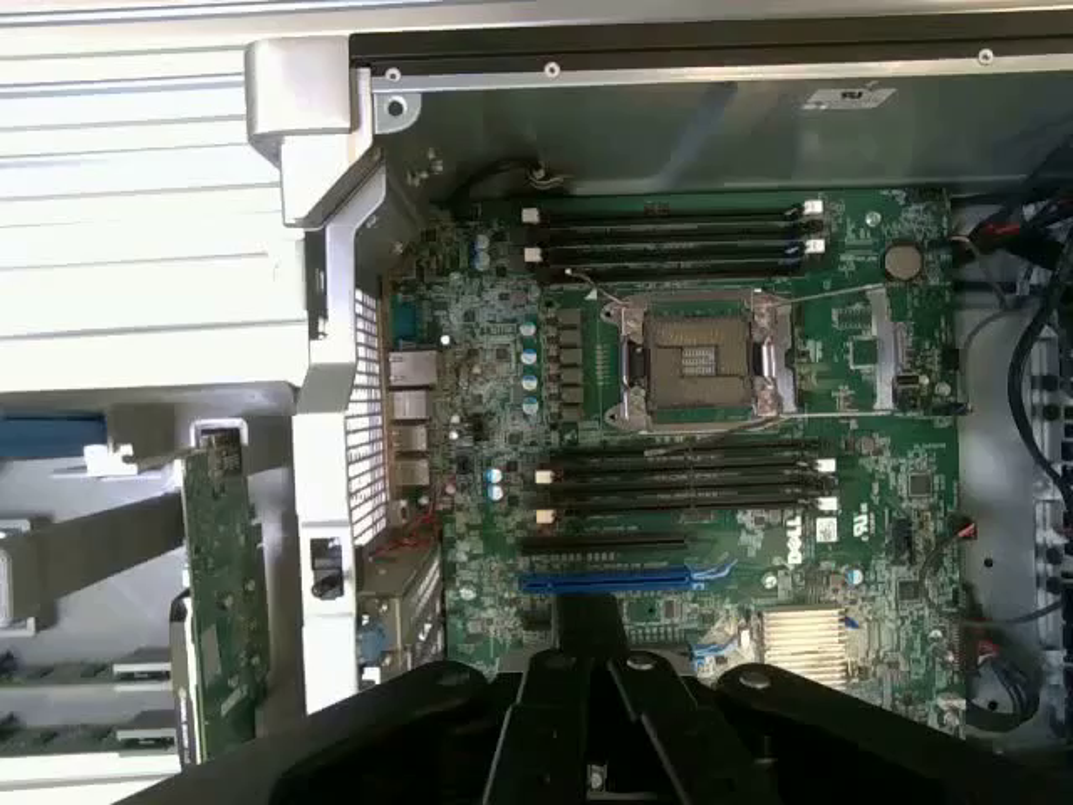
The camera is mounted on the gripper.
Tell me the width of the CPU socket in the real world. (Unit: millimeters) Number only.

88

